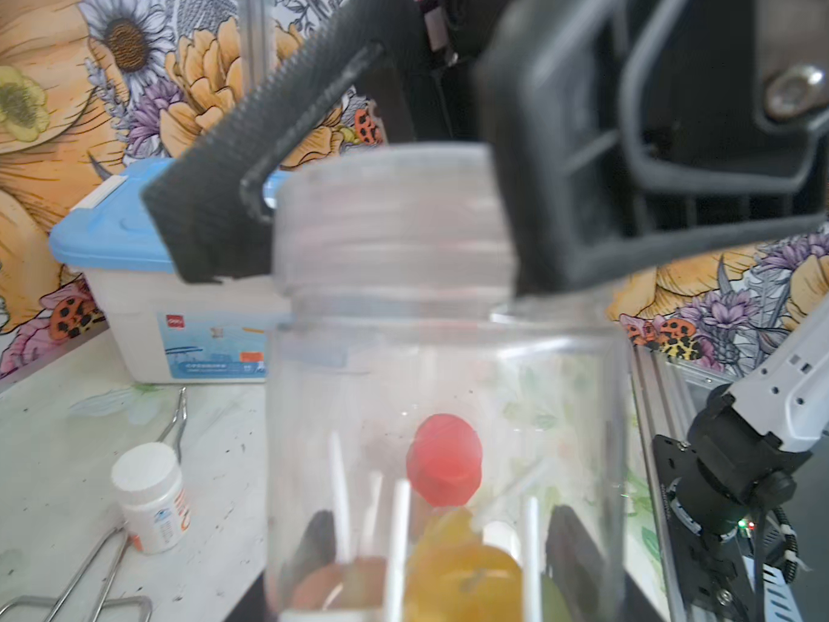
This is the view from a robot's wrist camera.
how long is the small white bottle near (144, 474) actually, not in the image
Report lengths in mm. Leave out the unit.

90

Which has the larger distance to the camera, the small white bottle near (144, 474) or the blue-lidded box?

blue-lidded box

